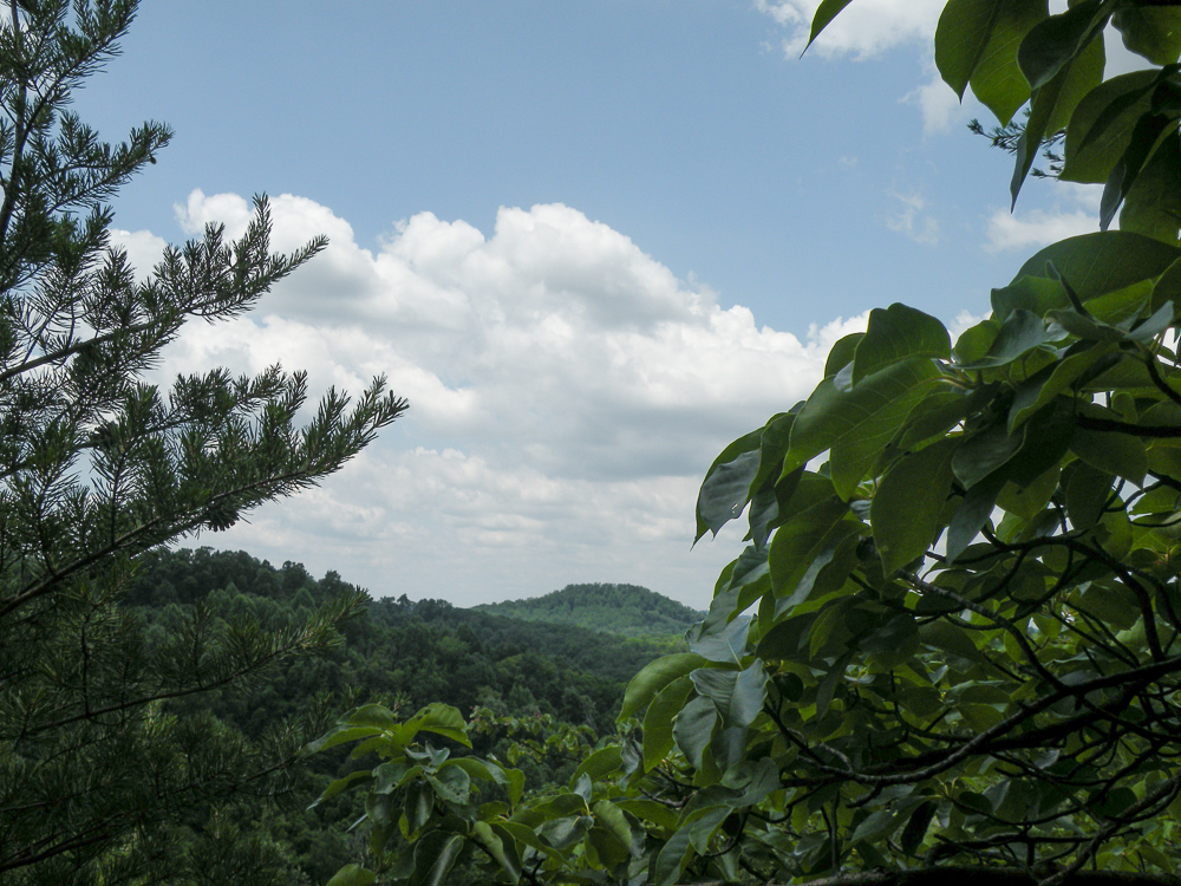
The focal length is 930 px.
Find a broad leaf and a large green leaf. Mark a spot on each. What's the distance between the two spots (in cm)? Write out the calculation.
Broad leaf: pixel (859, 418), depth ≈ 60.4 cm
Large green leaf: pixel (1056, 105), depth ≈ 79.6 cm
Offset across the image ≈ 35.5 cm
Depth offset = 79.6 − 60.4 = 19.2 cm
Total distance = √(offset across the image² + depth offset²) = √(35.5² + 19.2²) = 40.4 cm
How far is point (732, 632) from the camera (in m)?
1.017
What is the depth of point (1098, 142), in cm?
76.9
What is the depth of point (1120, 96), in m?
0.738
